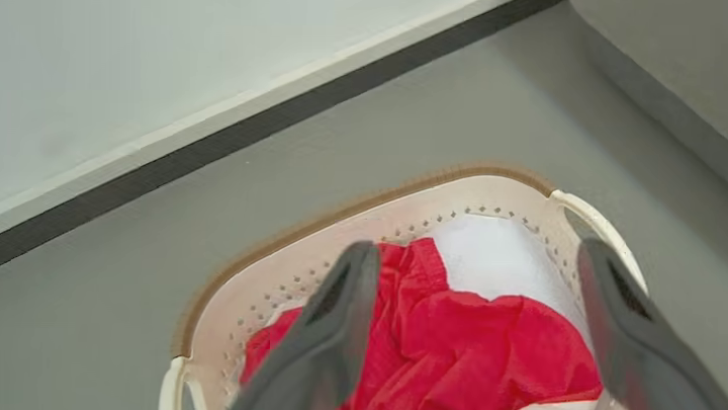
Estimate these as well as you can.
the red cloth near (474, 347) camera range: 14.3 in
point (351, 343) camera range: 3.5 in
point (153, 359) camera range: 20.1 in
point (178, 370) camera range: 13.2 in
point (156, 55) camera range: 20.4 in
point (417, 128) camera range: 24.6 in
